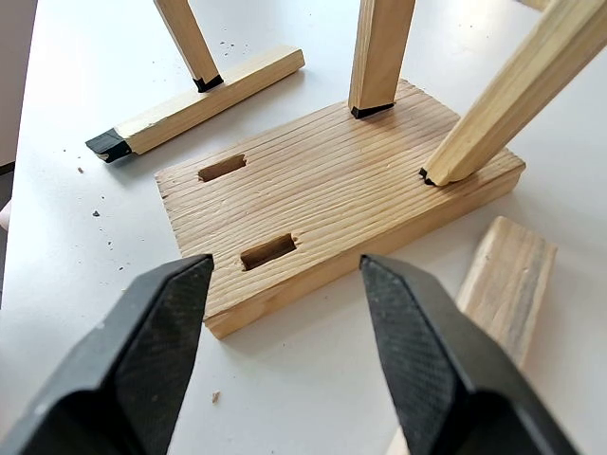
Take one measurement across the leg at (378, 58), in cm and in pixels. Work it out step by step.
Actual span ≈ 3.5 cm
Opposite edges: (355, 55), (401, 61)
Span in pixels = √((401 − 355)² + (61 − 55)²) = 46 px
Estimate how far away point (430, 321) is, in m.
0.062
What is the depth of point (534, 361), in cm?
15.2
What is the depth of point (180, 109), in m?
0.274
